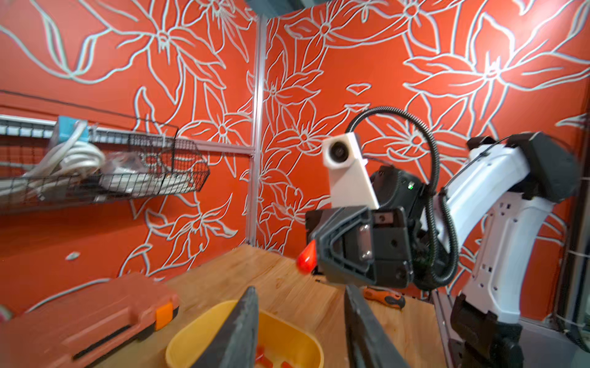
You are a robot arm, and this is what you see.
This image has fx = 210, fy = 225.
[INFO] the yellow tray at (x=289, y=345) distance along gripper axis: 152 millimetres
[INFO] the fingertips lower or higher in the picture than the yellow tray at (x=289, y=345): higher
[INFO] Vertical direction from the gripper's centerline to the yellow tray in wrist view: down
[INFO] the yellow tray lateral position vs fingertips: left by 17 millimetres
